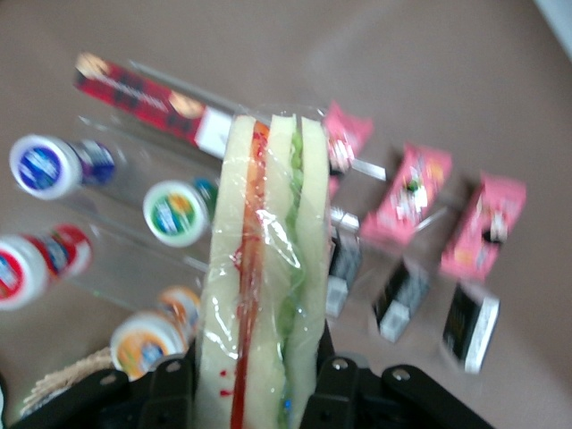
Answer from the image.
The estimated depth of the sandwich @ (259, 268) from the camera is 5 inches.
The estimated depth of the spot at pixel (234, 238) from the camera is 6 inches.
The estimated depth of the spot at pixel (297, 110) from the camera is 18 inches.
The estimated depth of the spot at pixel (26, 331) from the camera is 21 inches.
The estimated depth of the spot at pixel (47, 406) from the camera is 4 inches.
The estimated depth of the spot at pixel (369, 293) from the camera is 19 inches.
